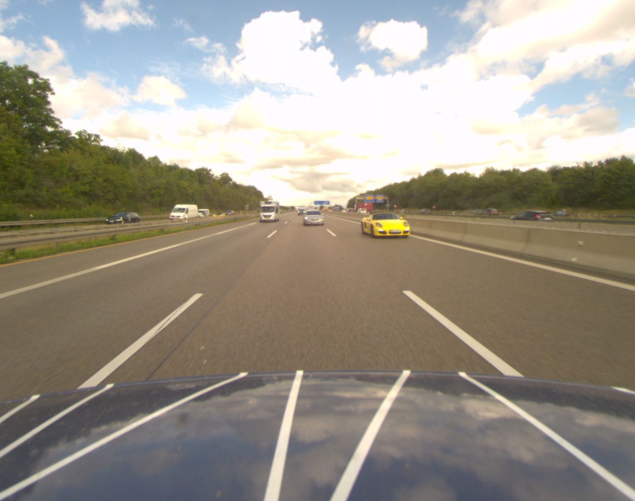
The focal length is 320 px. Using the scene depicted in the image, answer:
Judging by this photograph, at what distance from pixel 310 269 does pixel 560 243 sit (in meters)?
6.37

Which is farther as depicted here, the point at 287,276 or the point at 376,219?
the point at 376,219

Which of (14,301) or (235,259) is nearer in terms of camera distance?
(14,301)

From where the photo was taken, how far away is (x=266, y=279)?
7655mm

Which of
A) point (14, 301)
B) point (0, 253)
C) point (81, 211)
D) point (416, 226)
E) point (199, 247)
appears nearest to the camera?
point (14, 301)

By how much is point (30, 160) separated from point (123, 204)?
523 inches

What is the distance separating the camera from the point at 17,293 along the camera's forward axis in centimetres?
667

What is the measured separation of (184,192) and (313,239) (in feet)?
204

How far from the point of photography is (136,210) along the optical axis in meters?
48.1

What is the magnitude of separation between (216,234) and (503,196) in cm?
7697

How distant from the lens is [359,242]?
14735 millimetres

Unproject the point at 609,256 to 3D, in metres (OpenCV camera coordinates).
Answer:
(6.16, 0.07, 7.16)

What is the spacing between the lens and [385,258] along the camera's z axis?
1038cm

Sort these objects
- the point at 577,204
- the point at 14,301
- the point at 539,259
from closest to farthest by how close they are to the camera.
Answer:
the point at 14,301 < the point at 539,259 < the point at 577,204

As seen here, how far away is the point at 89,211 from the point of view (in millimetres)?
33574

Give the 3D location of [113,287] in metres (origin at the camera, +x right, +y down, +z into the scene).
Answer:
(-4.64, 0.83, 7.04)

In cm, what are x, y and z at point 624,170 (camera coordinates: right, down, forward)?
(4566, -1225, 4899)

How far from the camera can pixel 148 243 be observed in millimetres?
16615

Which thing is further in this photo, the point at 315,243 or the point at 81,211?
the point at 81,211

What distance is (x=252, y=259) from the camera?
1078cm

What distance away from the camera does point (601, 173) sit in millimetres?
56323

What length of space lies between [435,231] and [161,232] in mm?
18208

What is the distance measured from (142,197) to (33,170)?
77.5 ft
